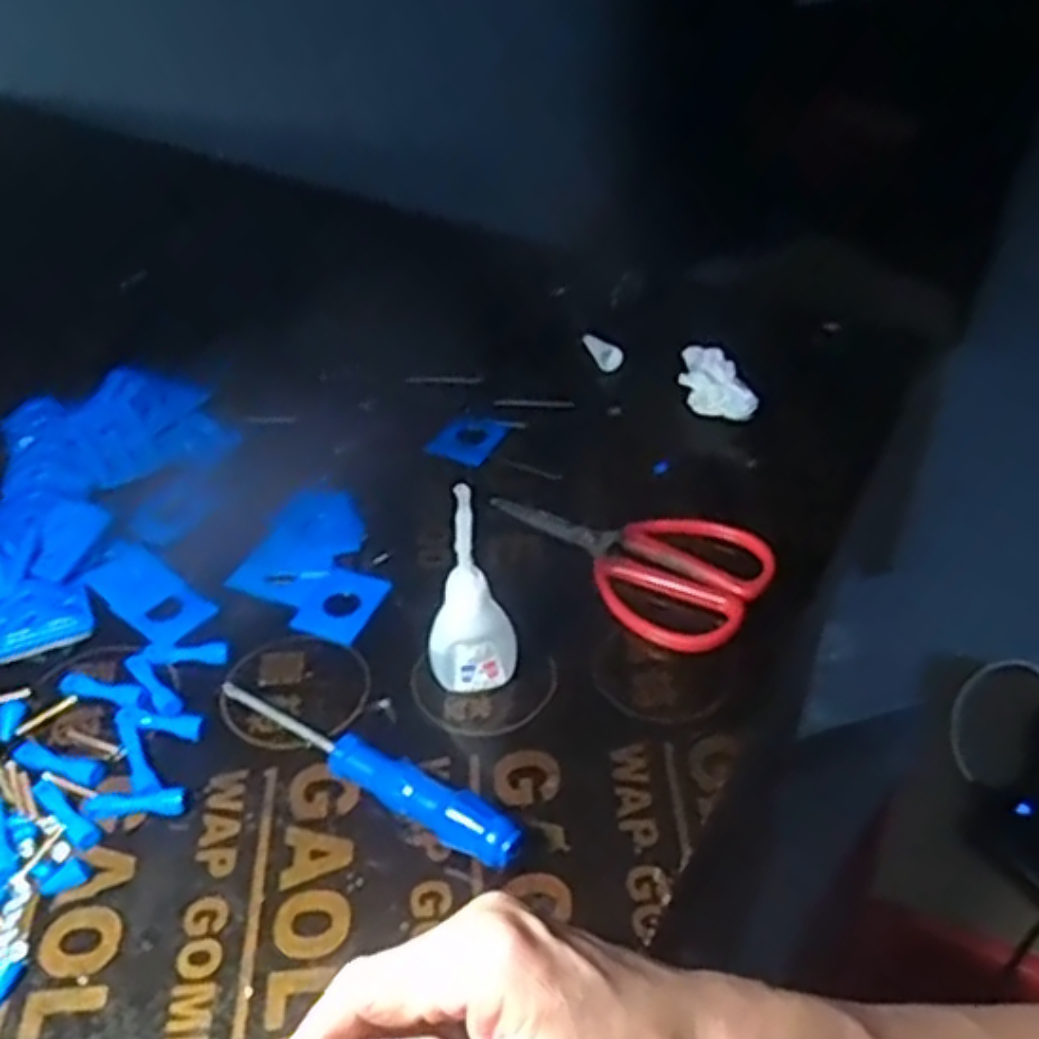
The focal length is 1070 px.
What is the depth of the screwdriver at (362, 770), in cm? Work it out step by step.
Opposite edges: (222, 695), (522, 846)
Physical size across the view: about 13.6 cm
Size in pixels = sqrt((522 - 222)^2 + (846 - 695)^2) = 336 px
Depth = focal length * physical size / size in pixels = 1070 * 13.6 / 336 = 43.3 cm
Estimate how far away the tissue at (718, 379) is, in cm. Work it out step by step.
Opposite edges: (687, 346), (741, 423)
Physical size across the view: about 5.3 cm
Size in pixels = sqrt((741 - 687)^2 + (423 - 346)^2) = 94 px
Depth = focal length * physical size / size in pixels = 1070 * 5.3 / 94 = 60.3 cm
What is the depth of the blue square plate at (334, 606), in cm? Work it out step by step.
Opposite edges: (297, 585), (377, 611)
Physical size across the view: about 4.0 cm
Size in pixels = sqrt((377 - 297)^2 + (611 - 585)^2) = 84 px
Depth = focal length * physical size / size in pixels = 1070 * 4.0 / 84 = 51.0 cm
